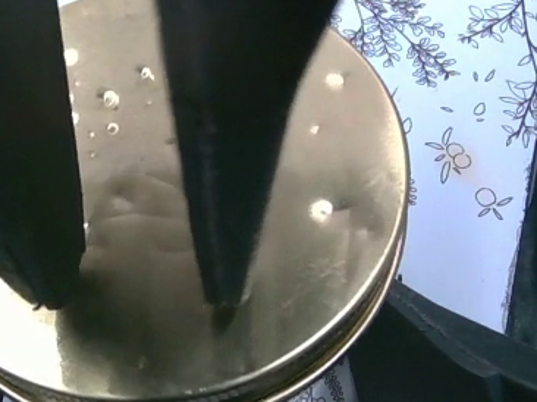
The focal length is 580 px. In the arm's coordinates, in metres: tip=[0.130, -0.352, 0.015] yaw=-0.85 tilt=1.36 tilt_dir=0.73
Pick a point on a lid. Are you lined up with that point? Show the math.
Lid: pixel (135, 358)
Where the gripper would land if lowered vertically: (179, 271)
Error right in the image ≈ -0.001 m
Error up in the image ≈ -0.035 m
Image right, in the arm's axes = (cos(yaw), sin(yaw)) = (cos(-0.85), sin(-0.85)) = (0.660, -0.751)
Image up, in the arm's axes = (-sin(yaw), cos(yaw)) = (0.751, 0.660)
Move = error right × image right + error up × image up = -0.001 × (0.660, -0.751) + (-0.035) × (0.751, 0.660) = (-0.027, -0.022) m
New position = tip + move = (0.130, -0.352) + (-0.027, -0.022) = (0.103, -0.374) m
Length of the move = √((-0.027)² + (-0.022)²) = 0.035 m
Lined up (within 0.02 m)? 0.035 ≥ 0.02, so no
